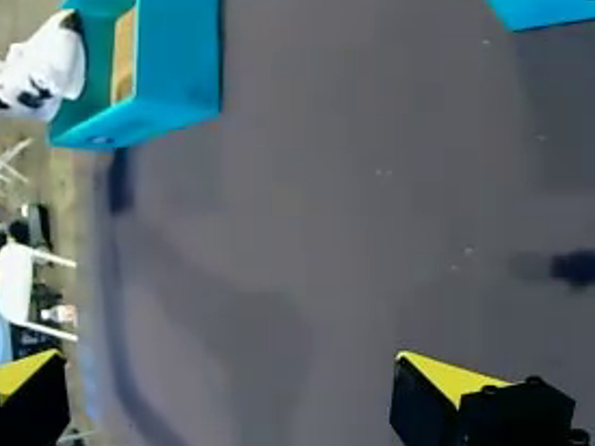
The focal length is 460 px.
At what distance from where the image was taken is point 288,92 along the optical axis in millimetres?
541

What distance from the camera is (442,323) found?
0.414 m

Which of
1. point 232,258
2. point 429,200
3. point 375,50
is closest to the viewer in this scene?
point 429,200

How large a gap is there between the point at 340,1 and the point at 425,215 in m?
0.261

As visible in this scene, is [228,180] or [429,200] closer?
[429,200]

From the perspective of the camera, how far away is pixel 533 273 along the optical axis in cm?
35.5

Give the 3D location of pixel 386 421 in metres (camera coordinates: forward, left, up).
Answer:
(0.450, -0.100, -0.211)

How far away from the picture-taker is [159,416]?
2.506 feet

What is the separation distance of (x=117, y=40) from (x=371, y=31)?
62.6 cm

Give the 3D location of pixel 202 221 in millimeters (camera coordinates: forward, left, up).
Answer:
(660, 140, 1)

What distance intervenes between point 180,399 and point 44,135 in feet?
11.643

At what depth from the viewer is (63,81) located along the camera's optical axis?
551mm

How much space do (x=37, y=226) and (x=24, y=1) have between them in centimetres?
290.7

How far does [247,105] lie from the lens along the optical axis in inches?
23.16

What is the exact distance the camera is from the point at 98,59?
83.7 centimetres

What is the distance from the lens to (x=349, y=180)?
19.13 inches

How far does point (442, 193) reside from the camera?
16.26 inches

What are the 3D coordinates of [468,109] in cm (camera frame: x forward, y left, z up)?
(39.1, -16.0, 10.1)

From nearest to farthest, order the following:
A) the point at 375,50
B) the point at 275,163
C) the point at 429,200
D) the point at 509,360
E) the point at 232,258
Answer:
1. the point at 509,360
2. the point at 429,200
3. the point at 375,50
4. the point at 275,163
5. the point at 232,258

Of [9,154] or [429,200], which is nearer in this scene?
[429,200]

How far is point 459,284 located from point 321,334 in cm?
17.8

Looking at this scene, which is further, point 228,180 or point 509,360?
point 228,180

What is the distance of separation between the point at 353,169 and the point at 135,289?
0.519 meters
